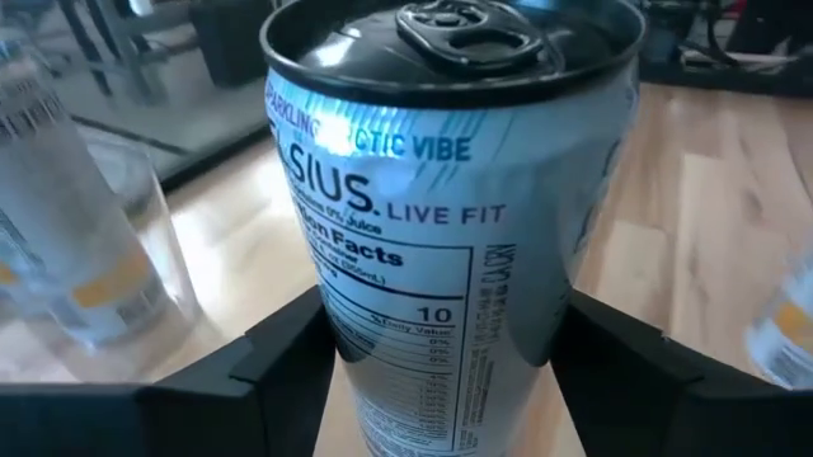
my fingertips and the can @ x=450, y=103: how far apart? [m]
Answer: 0.071
